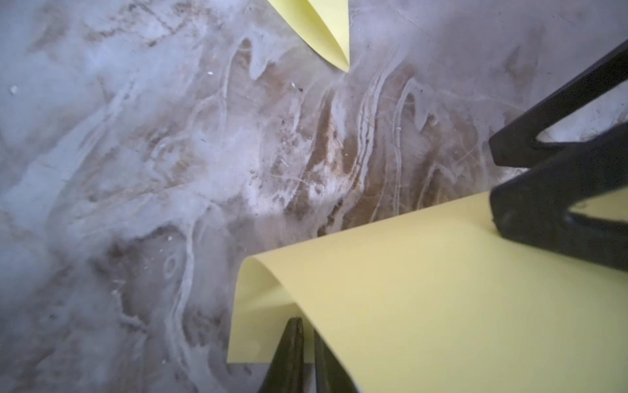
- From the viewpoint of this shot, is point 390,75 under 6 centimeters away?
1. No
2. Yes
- 1.
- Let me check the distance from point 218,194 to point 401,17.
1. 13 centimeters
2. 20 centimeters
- 1.
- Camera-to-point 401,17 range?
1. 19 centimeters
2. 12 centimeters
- 2.
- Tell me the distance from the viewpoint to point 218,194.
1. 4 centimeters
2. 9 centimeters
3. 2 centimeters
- 2.
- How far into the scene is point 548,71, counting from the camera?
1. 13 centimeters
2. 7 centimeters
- 1.
